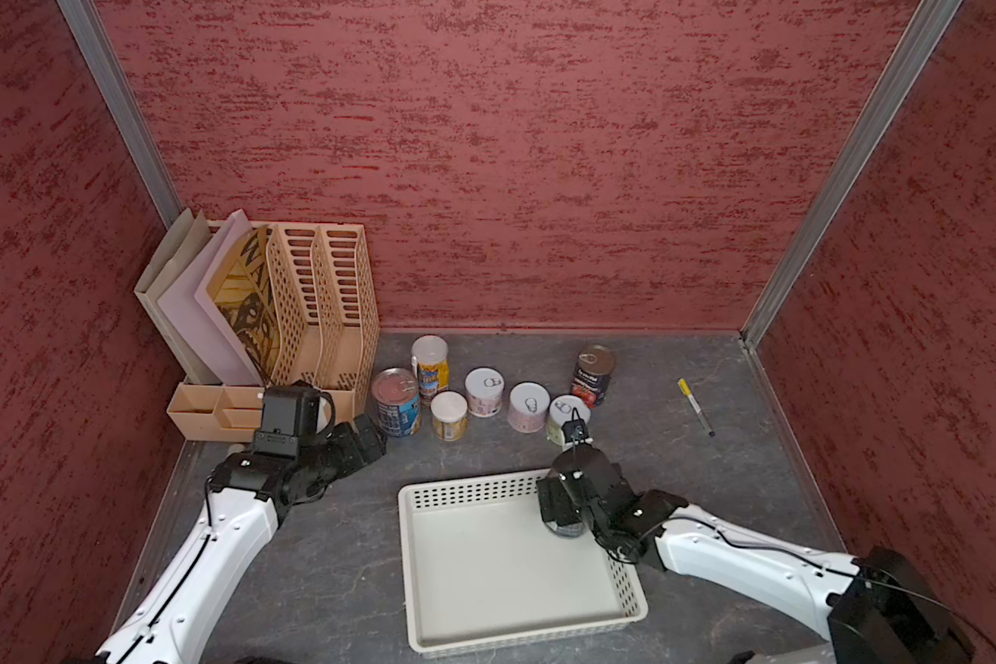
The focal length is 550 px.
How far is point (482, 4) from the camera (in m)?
0.77
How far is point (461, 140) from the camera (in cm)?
92.3
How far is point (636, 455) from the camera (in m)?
1.04
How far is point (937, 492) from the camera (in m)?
0.79
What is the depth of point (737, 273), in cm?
114.9
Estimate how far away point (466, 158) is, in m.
0.94
